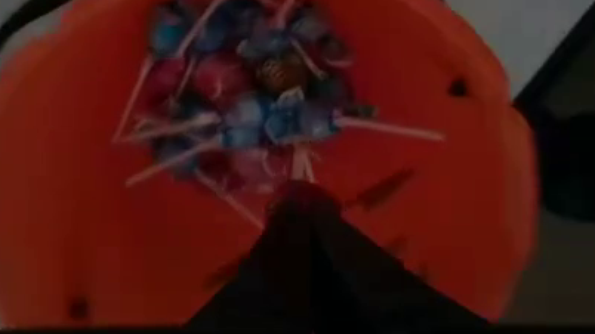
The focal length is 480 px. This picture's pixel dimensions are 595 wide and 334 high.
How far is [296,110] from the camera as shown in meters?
0.235

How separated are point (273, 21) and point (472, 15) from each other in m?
0.134

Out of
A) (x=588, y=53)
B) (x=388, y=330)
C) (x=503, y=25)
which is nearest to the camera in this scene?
(x=388, y=330)

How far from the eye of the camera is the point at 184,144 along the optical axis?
247 mm

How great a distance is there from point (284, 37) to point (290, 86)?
0.024 meters

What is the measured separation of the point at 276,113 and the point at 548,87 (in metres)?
0.205

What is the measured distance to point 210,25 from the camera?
219mm

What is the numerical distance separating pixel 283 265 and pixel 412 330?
2.5 cm

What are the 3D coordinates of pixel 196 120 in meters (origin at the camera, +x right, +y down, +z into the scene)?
(-0.051, -0.023, 0.235)

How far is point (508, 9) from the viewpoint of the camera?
0.942 ft

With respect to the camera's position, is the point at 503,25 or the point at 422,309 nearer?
the point at 422,309

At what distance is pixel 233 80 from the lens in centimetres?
23.3

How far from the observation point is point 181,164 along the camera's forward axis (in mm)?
253

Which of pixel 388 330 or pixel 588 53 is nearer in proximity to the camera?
pixel 388 330

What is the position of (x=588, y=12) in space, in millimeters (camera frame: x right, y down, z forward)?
(177, -95, 298)

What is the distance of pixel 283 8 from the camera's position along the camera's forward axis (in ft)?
0.711

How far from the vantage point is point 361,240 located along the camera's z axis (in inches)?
3.31

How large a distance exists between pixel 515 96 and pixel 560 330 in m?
0.313

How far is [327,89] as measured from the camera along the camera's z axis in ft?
0.776

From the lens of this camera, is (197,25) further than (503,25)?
No

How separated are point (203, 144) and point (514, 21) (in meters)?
0.200

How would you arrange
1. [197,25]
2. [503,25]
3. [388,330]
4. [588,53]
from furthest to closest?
[588,53]
[503,25]
[197,25]
[388,330]

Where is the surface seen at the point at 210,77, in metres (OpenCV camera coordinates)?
(-0.043, -0.044, 0.232)
